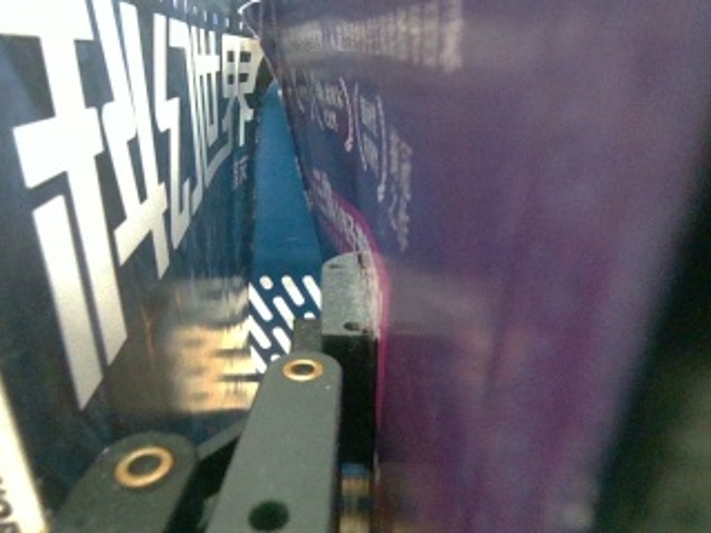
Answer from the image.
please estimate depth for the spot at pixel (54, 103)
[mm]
46 millimeters

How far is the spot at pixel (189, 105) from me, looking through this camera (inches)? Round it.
4 inches

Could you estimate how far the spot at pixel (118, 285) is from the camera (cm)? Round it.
6 centimeters

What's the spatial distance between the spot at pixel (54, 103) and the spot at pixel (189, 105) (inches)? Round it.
2 inches

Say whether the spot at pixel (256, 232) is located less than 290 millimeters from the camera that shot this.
yep

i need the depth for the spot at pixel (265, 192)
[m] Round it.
0.22 meters

